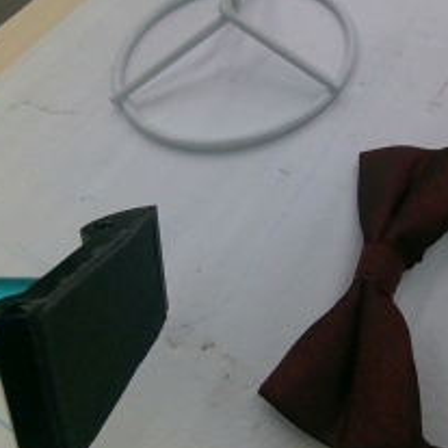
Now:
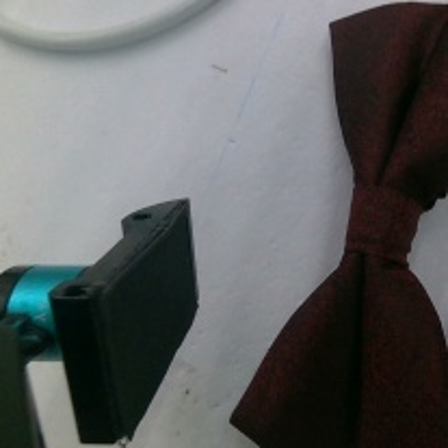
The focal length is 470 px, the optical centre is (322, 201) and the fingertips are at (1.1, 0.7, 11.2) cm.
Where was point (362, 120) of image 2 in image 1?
[373, 206]
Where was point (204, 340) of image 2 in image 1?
[244, 342]
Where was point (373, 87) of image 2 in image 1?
[382, 189]
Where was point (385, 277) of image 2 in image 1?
[378, 301]
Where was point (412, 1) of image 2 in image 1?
[411, 145]
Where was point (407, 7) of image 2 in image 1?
[408, 149]
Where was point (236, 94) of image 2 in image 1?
[293, 188]
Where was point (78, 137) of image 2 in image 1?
[183, 201]
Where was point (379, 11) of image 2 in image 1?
[390, 149]
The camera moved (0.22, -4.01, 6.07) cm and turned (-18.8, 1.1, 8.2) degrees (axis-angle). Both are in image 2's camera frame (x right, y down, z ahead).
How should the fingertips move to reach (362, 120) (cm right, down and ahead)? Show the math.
In image 1: (373, 206)
Lens distortion: small
Corrected for the turn = (373, 206) rotated by (18.8, -1.1, -8.2) degrees = (355, 40)
Disparity in y = 40 - 120 = -80 px
Pixels from centre = 40 - 201 = -161 px
Depth = (focal length * move down - pixels from centre * move ahead) / disparity = (470 * (-4.01) - (-161) * 6.07) / (-80) = (-1884.7 - (-977.27)) / (-80) = -907.43 / (-80) = 11.3 cm
Right of the camera = (x - centre x) * depth / focal length = (362 - 322) * 11.3 / 470 = 1.0 cm
Down from the camera = (y - centre y) * depth / focal length = (120 - 201) * 11.3 / 470 = -1.9 cm
From the fingertips = (right, down, depth) - fingertips = (1.0, -1.9, 11.3) - (1.1, 0.7, 11.2) = (-0.1, -2.6, 0.1) cm
Would the fingertips close on that exact spot? no
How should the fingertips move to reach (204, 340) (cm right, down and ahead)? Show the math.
In image 1: (244, 342)
Lens distortion: small
Corrected for the turn = (244, 342) rotated by (18.8, -1.1, -8.2) degrees = (248, 194)
Disparity in y = 194 - 340 = -146 px
Pixels from centre = 194 - 201 = -7 px
Depth = (focal length * move down - pixels from centre * move ahead) / disparity = (470 * (-4.01) - (-7) * 6.07) / (-146) = (-1884.7 - (-42.49)) / (-146) = -1842.21 / (-146) = 12.6 cm
Right of the camera = (x - centre x) * depth / focal length = (204 - 322) * 12.6 / 470 = -3.2 cm
Down from the camera = (y - centre y) * depth / focal length = (340 - 201) * 12.6 / 470 = 3.7 cm
From the fingertips = (right, down, depth) - fingertips = (-3.2, 3.7, 12.6) - (1.1, 0.7, 11.2) = (-4.3, 3.0, 1.4) cm
Would the fingertips close on that exact spot? no
